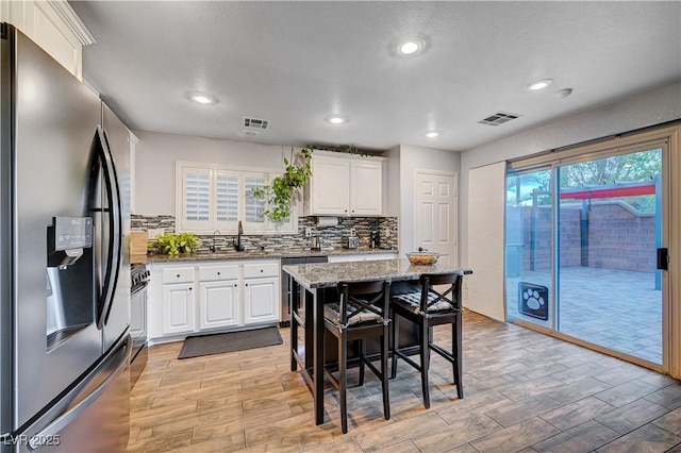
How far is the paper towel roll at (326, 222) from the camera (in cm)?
448.8
